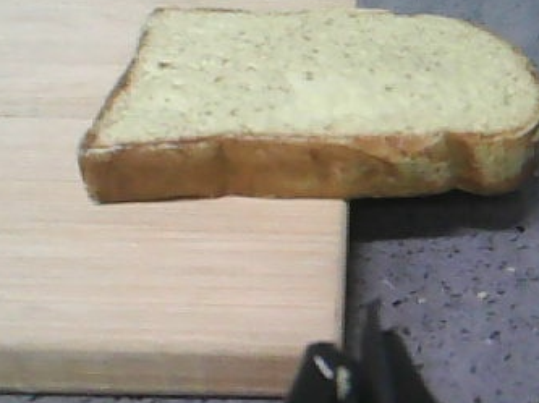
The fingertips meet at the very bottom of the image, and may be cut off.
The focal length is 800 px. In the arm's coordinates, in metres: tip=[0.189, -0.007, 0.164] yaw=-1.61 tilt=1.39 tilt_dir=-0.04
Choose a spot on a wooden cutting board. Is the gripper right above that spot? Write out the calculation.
Wooden cutting board: at (25, 219)
Where the gripper would land: below the image
Error right in the image ≈ -0.094 m
Error up in the image ≈ 0.104 m
Image right, in the arm's axes = (cos(yaw), sin(yaw)) = (cos(-1.61), sin(-1.61)) = (-0.039, -0.999)
Image up, in the arm's axes = (-sin(yaw), cos(yaw)) = (0.999, -0.039)
Move = error right × image right + error up × image up = -0.094 × (-0.039, -0.999) + 0.104 × (0.999, -0.039) = (0.108, 0.090) m
Goal = tip + move = (0.189, -0.007) + (0.108, 0.090) = (0.297, 0.083) m
Length of the move = √(0.108² + 0.090²) = 0.141 m
Lined up (within 0.02 m)? 0.141 ≥ 0.02, so no
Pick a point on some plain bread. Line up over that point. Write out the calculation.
Plain bread: at (316, 102)
Where the gripper would land: below the image
Error right in the image ≈ -0.013 m
Error up in the image ≈ 0.146 m
Image right, in the arm's axes = (cos(yaw), sin(yaw)) = (cos(-1.61), sin(-1.61)) = (-0.039, -0.999)
Image up, in the arm's axes = (-sin(yaw), cos(yaw)) = (0.999, -0.039)
Move = error right × image right + error up × image up = -0.013 × (-0.039, -0.999) + 0.146 × (0.999, -0.039) = (0.146, 0.007) m
Goal = tip + move = (0.189, -0.007) + (0.146, 0.007) = (0.335, 0.000) m
Length of the move = √(0.146² + 0.007²) = 0.146 m
Lined up already (within 0.02 m)? 0.146 ≥ 0.02, so no
